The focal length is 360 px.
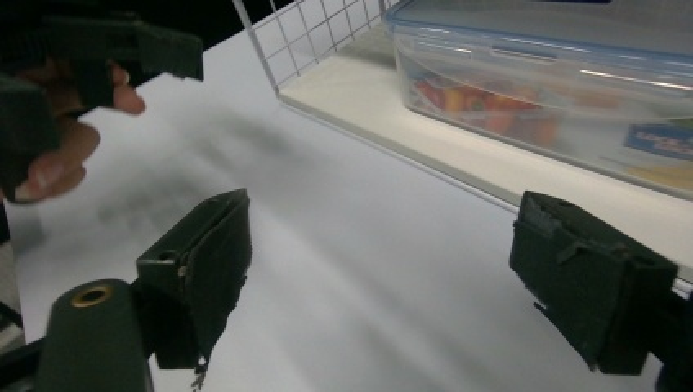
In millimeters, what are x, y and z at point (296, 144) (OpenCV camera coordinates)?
(-40, -41, 289)

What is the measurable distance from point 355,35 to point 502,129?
0.246m

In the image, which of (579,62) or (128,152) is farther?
(128,152)

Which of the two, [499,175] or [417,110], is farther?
[417,110]

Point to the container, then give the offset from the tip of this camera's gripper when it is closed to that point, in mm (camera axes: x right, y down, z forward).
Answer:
(554, 72), offset (86, -63, 49)

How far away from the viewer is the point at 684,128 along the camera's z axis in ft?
0.468

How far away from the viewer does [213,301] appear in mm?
73

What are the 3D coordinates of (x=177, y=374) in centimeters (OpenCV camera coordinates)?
(-8.6, 9.1, 17.9)

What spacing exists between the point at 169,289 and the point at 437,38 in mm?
187

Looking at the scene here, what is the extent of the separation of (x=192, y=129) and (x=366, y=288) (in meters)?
0.253

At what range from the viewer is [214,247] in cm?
7.4

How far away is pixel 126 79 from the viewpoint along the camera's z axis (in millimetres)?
210

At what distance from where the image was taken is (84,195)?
0.311 metres

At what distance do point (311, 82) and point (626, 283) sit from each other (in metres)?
0.302

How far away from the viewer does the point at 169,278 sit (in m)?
0.063

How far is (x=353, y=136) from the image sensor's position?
0.275 metres

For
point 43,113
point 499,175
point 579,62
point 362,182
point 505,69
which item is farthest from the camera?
point 362,182

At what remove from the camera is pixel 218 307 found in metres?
0.075
